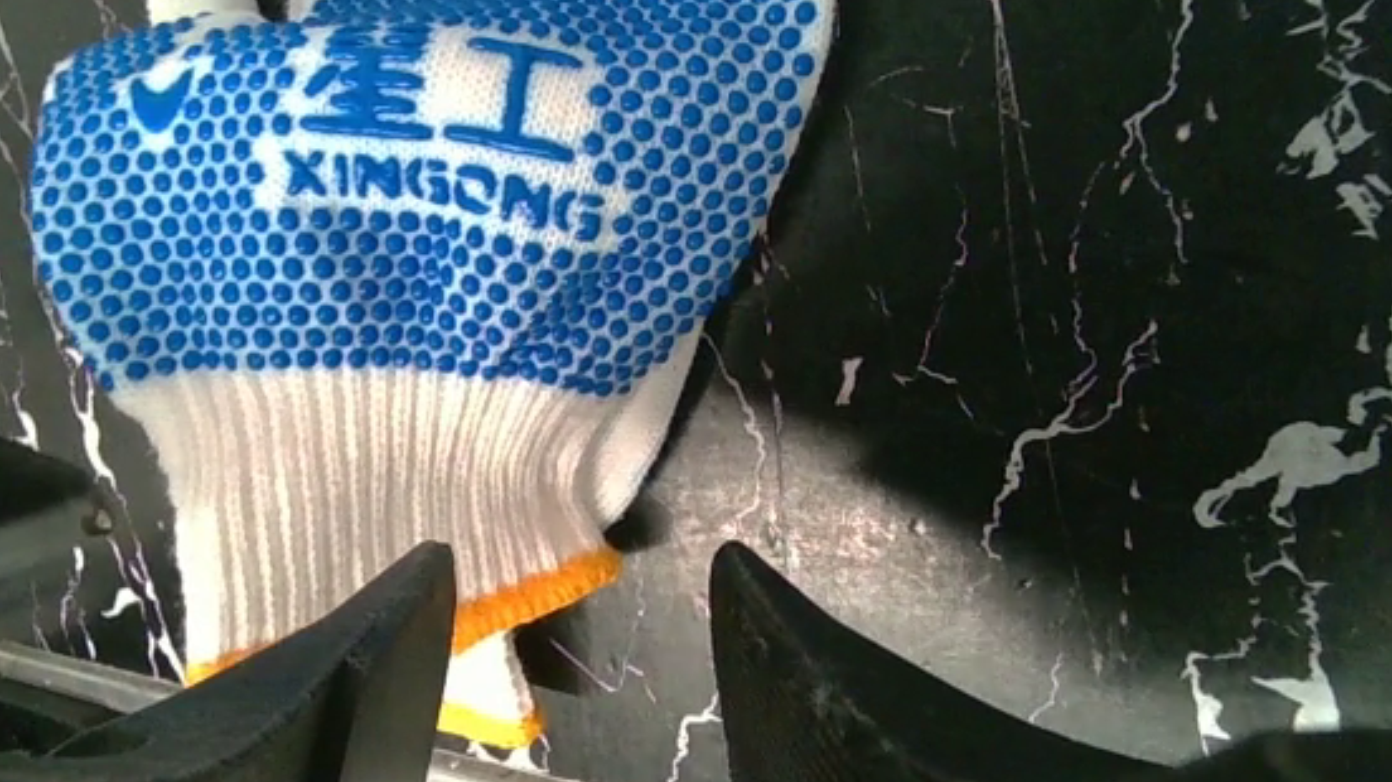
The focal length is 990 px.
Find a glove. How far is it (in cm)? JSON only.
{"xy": [392, 250], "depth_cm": 15.1}
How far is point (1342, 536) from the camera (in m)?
0.131
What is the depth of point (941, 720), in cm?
8.1
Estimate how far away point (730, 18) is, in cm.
14.2
